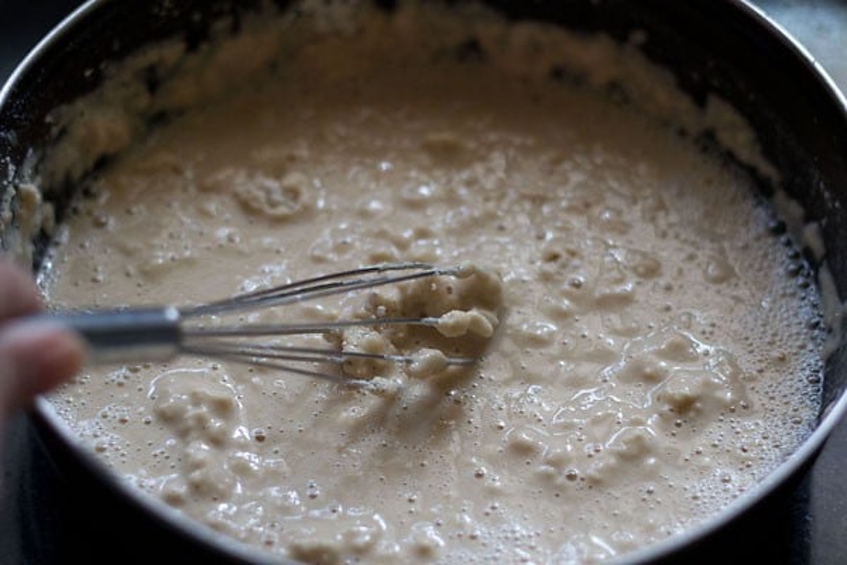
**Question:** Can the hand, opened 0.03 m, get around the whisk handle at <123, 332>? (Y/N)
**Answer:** Y

